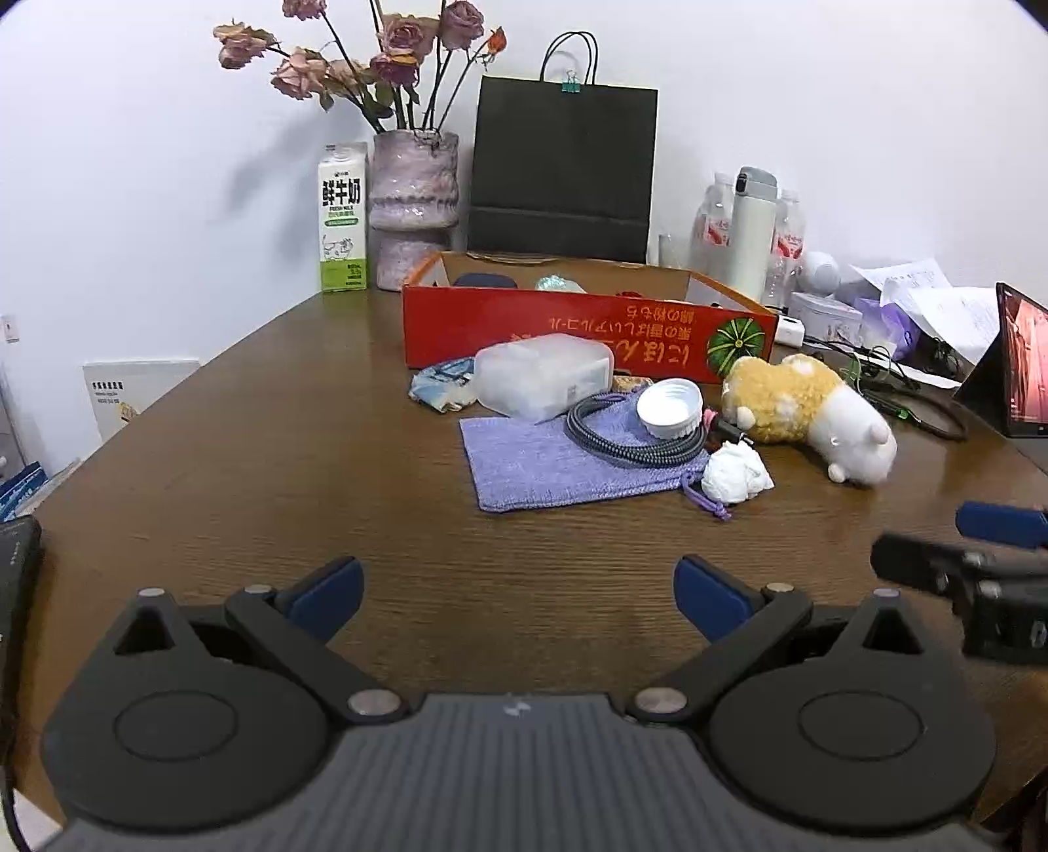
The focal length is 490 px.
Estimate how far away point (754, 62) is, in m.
0.564
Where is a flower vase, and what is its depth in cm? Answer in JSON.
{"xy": [412, 204], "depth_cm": 60.5}
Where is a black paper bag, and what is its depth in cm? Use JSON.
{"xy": [564, 166], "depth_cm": 59.5}
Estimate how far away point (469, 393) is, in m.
0.341
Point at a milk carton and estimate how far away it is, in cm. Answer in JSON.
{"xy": [342, 215], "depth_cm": 63.2}
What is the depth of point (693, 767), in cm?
4.5
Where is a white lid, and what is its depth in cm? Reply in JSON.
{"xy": [669, 408], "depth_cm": 28.8}
